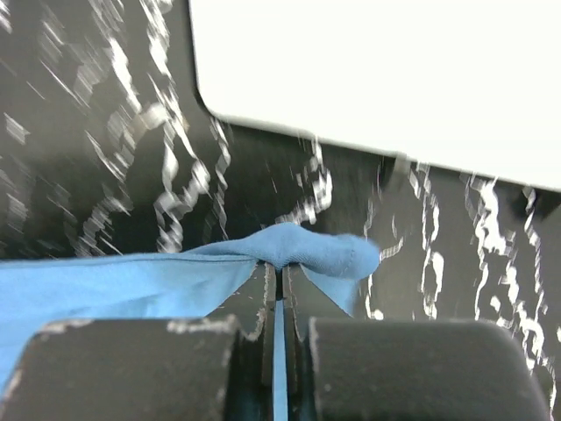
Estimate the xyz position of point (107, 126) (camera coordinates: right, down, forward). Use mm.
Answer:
(-152, -75, 293)

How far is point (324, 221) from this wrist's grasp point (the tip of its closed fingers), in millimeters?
160

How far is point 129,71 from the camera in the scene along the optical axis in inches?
11.48

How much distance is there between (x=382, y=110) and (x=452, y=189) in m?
0.11

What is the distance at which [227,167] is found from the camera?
299 millimetres

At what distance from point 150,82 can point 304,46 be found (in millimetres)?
136

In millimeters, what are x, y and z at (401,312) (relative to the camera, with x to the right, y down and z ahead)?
(107, 89, 311)

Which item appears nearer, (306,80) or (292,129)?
(306,80)

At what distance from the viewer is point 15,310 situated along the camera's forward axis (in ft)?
0.76

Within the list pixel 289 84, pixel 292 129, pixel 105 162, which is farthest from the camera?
pixel 105 162

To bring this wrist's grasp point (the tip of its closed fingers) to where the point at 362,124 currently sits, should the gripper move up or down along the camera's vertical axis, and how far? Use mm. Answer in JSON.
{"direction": "up", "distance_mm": 86}

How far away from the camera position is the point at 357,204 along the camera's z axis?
30.5cm

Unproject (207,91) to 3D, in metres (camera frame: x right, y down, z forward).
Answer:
(-0.057, -0.091, 0.253)

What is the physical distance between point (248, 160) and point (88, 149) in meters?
0.14

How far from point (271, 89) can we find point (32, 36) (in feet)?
0.71

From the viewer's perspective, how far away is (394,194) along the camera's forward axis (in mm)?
306

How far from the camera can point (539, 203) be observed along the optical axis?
1.024 ft

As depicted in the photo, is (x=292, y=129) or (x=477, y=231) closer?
(x=292, y=129)

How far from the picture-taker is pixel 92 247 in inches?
11.67

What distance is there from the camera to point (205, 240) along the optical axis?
0.30 m

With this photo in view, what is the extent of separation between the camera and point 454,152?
268 millimetres

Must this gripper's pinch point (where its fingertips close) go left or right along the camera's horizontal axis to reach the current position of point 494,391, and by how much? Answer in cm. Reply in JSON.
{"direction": "right", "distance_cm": 2.0}

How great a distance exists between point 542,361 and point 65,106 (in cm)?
48.8

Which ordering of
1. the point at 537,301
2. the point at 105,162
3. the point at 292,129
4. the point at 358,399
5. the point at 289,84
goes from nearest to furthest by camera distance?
1. the point at 358,399
2. the point at 289,84
3. the point at 292,129
4. the point at 105,162
5. the point at 537,301

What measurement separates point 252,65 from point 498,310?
12.01 inches

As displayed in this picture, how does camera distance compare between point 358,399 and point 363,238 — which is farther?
point 363,238

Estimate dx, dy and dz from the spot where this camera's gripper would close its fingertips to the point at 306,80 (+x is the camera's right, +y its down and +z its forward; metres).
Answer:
(0.018, -0.117, 0.101)
